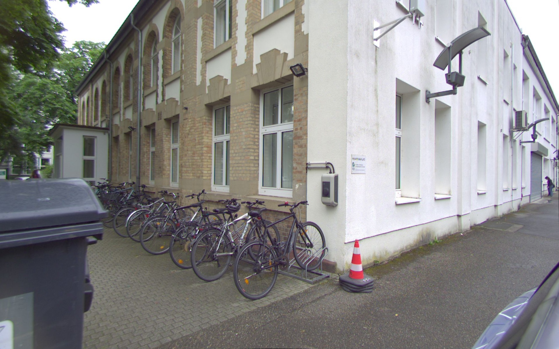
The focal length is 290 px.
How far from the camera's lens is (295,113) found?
5292mm

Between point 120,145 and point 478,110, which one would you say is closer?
point 478,110

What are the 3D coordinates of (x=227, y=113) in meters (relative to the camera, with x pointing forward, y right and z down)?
(7.49, -1.26, -1.43)

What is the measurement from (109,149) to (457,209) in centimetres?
1570

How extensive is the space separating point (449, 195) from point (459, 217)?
118cm

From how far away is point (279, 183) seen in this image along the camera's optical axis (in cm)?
599

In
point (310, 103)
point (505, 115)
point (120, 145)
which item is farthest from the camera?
point (120, 145)

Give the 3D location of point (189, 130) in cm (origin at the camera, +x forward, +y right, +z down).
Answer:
(831, -248, -114)

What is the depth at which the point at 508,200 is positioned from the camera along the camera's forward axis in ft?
40.4

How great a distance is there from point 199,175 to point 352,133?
4.89 m

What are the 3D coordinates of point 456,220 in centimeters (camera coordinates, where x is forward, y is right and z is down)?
(769, 481, 125)

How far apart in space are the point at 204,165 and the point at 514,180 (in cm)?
1382

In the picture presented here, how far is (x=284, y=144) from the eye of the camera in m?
5.95

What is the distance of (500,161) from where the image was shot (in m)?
10.9

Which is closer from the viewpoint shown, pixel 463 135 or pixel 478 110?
pixel 463 135

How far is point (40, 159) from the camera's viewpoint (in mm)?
50386

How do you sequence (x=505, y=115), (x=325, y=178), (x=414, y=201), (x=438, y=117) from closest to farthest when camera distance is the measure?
(x=325, y=178) < (x=414, y=201) < (x=438, y=117) < (x=505, y=115)

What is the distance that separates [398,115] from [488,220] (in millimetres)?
6298

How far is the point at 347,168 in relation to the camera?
14.4 feet

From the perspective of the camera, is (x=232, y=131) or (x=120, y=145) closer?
(x=232, y=131)

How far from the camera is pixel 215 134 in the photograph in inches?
313

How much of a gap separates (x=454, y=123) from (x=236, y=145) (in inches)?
226

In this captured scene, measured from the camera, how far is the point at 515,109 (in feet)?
43.8
